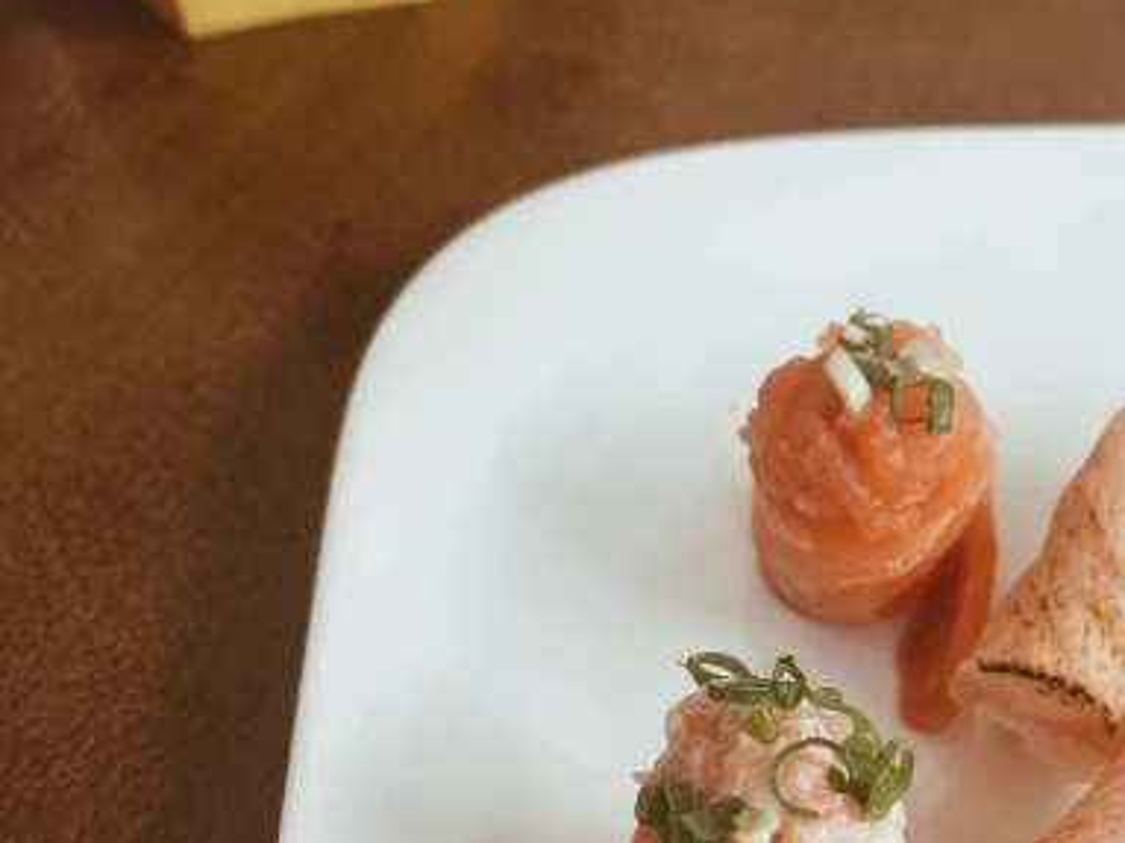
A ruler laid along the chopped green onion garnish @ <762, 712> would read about one inch.
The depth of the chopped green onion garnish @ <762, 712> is nine inches.
